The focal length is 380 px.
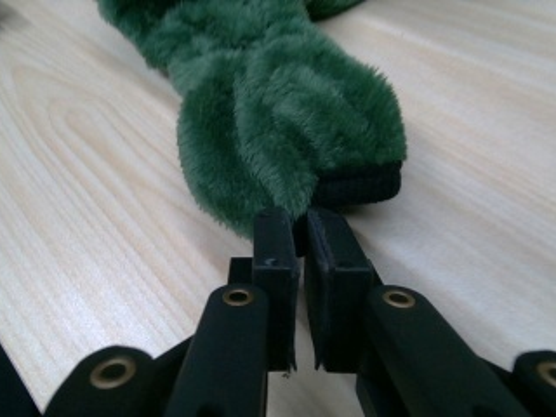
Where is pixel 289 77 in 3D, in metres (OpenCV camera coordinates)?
(0.003, -0.037, 0.107)

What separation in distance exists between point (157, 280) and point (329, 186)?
67 mm

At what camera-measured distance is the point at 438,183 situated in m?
0.129

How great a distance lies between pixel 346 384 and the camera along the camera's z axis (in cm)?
10.4

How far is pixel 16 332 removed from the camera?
0.397 ft

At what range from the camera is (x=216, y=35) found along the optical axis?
0.145 meters

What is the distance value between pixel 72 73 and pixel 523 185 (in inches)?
7.67

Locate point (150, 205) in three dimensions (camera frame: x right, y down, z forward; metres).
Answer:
(-0.047, -0.001, 0.137)

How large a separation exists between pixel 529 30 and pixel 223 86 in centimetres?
12.9

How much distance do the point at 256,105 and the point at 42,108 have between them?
0.124m

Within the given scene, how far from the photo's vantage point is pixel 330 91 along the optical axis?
0.098m

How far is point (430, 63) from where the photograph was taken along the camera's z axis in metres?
0.154

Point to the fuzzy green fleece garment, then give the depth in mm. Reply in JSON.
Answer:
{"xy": [282, 112], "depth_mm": 112}

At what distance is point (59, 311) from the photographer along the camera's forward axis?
0.123m

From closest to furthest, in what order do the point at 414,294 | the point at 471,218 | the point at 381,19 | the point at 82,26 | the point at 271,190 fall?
the point at 414,294, the point at 271,190, the point at 471,218, the point at 381,19, the point at 82,26

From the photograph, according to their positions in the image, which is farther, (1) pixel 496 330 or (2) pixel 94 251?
(2) pixel 94 251

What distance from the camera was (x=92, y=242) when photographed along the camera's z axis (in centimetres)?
13.4

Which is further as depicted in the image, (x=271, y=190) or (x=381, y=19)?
(x=381, y=19)
